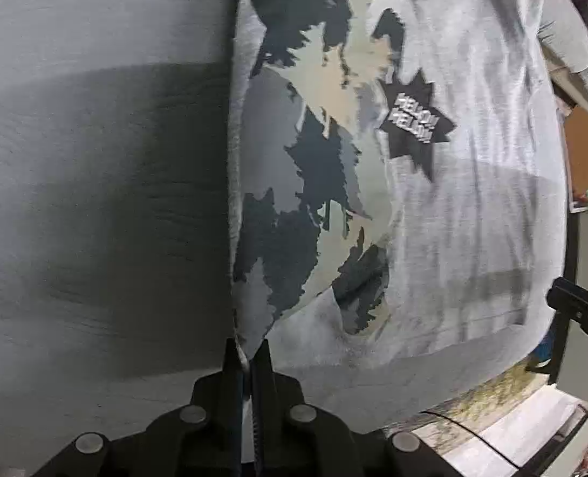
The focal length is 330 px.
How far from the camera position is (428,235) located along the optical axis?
193mm

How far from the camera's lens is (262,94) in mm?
128

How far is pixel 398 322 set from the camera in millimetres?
192

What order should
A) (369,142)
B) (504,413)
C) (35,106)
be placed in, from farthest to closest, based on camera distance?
(504,413) > (369,142) > (35,106)

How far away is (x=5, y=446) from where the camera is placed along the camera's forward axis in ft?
0.357

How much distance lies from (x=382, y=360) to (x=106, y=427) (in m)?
0.166

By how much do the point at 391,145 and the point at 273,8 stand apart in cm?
9.4

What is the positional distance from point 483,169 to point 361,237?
4.90 inches

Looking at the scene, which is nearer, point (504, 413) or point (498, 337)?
point (498, 337)

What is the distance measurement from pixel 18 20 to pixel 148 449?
19.8 cm

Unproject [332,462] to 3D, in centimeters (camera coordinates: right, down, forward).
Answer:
(1.0, 4.7, 5.9)

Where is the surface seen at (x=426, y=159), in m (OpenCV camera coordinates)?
(0.081, -0.048, 0.185)

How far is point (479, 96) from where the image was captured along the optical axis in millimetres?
205

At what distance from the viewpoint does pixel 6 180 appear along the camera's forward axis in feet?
0.349

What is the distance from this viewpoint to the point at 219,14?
5.30 inches

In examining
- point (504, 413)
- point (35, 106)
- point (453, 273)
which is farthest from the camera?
point (504, 413)

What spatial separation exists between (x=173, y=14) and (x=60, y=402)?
203mm

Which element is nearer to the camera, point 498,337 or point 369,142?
point 369,142

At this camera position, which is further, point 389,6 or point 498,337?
point 498,337

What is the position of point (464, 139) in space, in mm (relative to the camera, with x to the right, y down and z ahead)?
(118, -68, 199)

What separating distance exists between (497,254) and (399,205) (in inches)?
4.44

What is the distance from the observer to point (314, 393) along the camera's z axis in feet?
0.588

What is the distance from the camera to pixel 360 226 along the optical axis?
163mm
